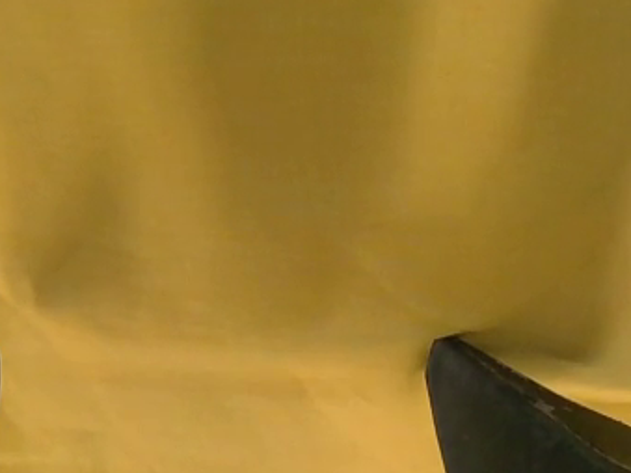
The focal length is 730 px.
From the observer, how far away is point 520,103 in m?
0.112

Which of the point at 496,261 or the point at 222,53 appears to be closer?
the point at 222,53

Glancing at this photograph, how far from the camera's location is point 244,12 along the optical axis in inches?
4.18

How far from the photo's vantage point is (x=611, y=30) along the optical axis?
0.339ft

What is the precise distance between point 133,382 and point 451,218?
87mm

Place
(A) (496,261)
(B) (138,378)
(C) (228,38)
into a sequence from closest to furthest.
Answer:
(C) (228,38) < (A) (496,261) < (B) (138,378)

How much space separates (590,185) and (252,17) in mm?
59

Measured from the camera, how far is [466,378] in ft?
0.433

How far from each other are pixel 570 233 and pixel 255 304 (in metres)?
0.060

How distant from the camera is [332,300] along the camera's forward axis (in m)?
0.143

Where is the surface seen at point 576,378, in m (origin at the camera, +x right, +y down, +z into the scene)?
(0.051, 0.028, 0.149)

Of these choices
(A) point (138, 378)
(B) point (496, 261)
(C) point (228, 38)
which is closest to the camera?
(C) point (228, 38)

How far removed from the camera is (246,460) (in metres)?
0.185

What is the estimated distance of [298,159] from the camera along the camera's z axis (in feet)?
0.399

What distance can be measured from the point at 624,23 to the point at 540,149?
22mm

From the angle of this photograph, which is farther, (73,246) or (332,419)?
(332,419)

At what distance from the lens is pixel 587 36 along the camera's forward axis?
0.104 m

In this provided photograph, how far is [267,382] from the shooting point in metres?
0.163

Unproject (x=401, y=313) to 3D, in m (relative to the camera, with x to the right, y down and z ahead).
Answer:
(0.016, 0.015, 0.143)

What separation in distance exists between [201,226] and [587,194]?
0.213ft

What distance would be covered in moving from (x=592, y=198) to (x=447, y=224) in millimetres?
23

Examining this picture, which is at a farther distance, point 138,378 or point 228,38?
point 138,378

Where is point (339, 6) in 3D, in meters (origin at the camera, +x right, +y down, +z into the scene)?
(0.003, -0.032, 0.105)
